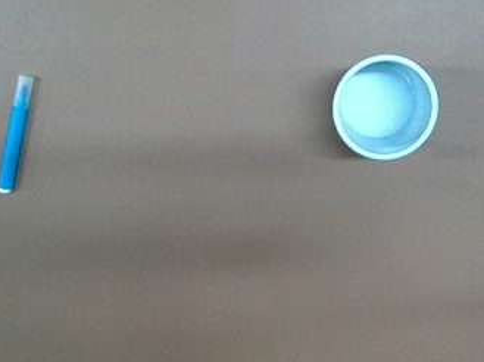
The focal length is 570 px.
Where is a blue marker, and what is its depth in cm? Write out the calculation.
Pixel: (15, 133)
Opposite edges: (4, 193), (27, 75)
Apparent size = √((27 - 4)² + (193 - 75)²) = 120 px
Physical size ≈ 13.2 cm
Depth = focal length · physical size / apparent size = 570 · 13.2 / 120 = 62.7 cm
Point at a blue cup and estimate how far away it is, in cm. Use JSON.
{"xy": [386, 109], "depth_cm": 57.6}
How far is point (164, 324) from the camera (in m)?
0.658
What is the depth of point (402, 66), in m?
0.504
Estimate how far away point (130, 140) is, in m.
0.609
